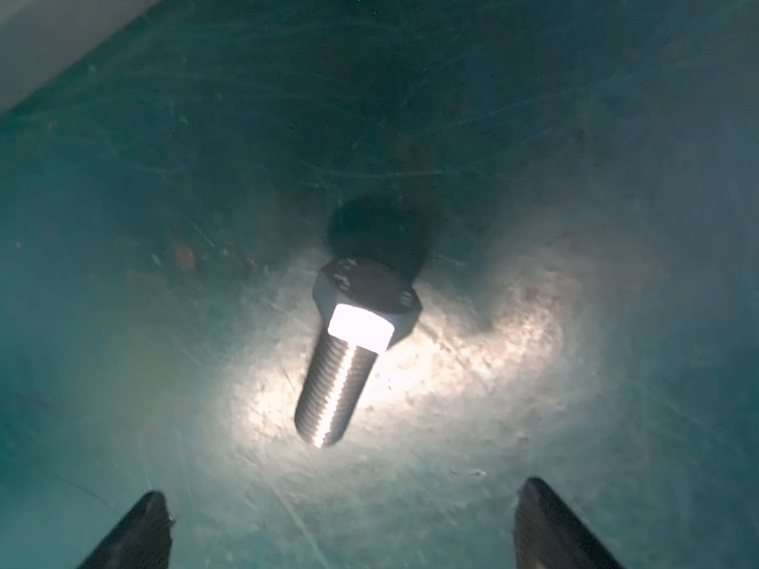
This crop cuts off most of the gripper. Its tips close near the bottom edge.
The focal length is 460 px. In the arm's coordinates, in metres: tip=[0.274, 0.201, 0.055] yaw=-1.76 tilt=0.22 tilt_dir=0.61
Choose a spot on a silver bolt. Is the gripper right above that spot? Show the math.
Silver bolt: pixel (370, 305)
Spot straight below the gripper: (361, 407)
Offset right in the picture ~ 0.003 m
Offset up in the picture ~ 0.037 m
Picture right, in the arm's axes = (cos(yaw), sin(yaw)) = (cos(-1.76), sin(-1.76)) = (-0.188, -0.982)
Picture up, in the arm's axes = (-sin(yaw), cos(yaw)) = (0.982, -0.188)
Move = offset right * picture right + offset up * picture up = 0.003 * (-0.188, -0.982) + 0.037 * (0.982, -0.188) = (0.036, -0.010) m
Target = tip + move = (0.274, 0.201) + (0.036, -0.010) = (0.310, 0.191) m
Length of the move = sqrt(0.036**2 + (-0.010)**2) = 0.037 m
Lined up (within 0.02 m)? 0.037 >= 0.02, so no
